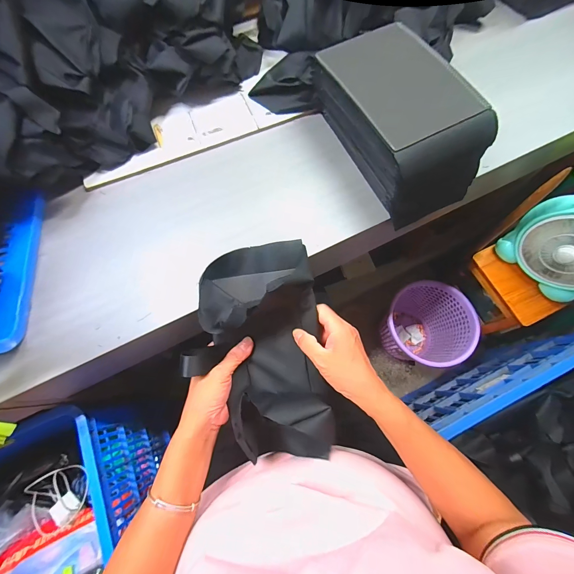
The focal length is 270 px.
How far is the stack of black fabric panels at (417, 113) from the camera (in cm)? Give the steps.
Edges: (356, 36), (461, 200)
Real size ≈ 31.8 cm
Apparent size = √((461 - 356)² + (200 - 36)²) = 195 px
Distance = focal length × real size / apparent size = 270 × 31.8 / 195 = 44.0 cm
